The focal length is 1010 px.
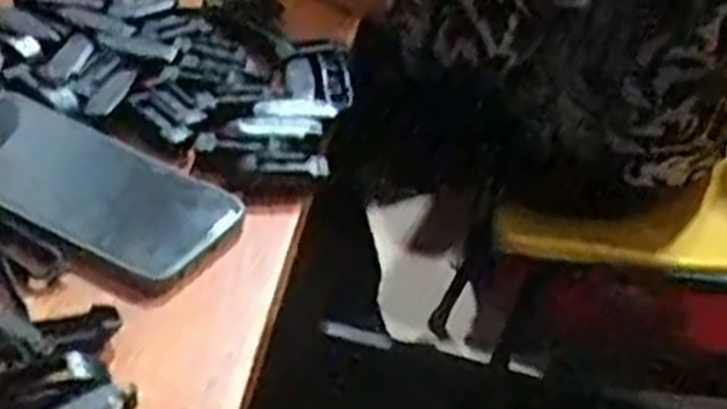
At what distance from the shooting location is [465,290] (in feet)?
4.415

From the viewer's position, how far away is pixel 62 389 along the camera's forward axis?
1.388 feet

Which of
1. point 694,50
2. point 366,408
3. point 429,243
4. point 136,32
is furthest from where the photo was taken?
point 429,243

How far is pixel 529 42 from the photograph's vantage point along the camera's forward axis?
28.80 inches

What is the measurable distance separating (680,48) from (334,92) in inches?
11.91

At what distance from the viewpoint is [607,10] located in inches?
29.08

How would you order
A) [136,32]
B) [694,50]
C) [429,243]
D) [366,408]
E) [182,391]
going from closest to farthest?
[182,391], [136,32], [694,50], [366,408], [429,243]

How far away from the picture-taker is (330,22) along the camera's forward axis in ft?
2.502

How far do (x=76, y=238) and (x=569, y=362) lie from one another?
0.520 meters

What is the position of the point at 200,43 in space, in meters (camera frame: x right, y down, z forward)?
(-0.103, -0.102, 0.651)

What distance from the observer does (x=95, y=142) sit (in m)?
0.558

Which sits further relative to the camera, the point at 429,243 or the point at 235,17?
the point at 429,243

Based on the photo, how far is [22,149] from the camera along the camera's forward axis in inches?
21.58

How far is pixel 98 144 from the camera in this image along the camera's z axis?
557 millimetres

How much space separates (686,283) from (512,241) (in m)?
0.156

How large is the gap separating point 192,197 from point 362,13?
0.260 m

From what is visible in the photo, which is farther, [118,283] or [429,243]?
[429,243]

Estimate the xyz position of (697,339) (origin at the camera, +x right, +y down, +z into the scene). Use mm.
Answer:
(299, 121, 889)

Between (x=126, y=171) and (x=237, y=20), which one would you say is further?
(x=237, y=20)

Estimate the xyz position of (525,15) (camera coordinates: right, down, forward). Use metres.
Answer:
(0.115, -0.134, 0.714)

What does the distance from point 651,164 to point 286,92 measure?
38.7 cm

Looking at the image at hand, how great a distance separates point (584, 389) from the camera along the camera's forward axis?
88.6cm

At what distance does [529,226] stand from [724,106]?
19.7cm
